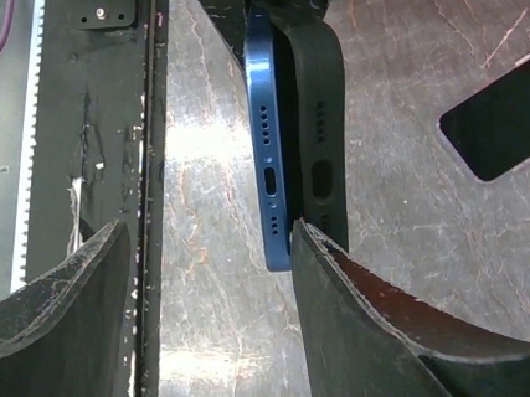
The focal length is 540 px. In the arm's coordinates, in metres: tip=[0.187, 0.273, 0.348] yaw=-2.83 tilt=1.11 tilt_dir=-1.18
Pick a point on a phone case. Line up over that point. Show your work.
Phone case: pixel (318, 109)
Where the gripper would land: (276, 272)
Error right in the image ≈ 0.031 m
Error up in the image ≈ 0.029 m
Image right, in the arm's axes = (cos(yaw), sin(yaw)) = (cos(-2.83), sin(-2.83)) = (-0.952, -0.307)
Image up, in the arm's axes = (-sin(yaw), cos(yaw)) = (0.307, -0.952)
Move = error right × image right + error up × image up = 0.031 × (-0.952, -0.307) + 0.029 × (0.307, -0.952) = (-0.021, -0.037) m
New position = tip + move = (0.187, 0.273) + (-0.021, -0.037) = (0.166, 0.236) m
Distance to move = √((-0.021)² + (-0.037)²) = 0.043 m
Lined up already (within 0.02 m)? 0.043 ≥ 0.02, so no
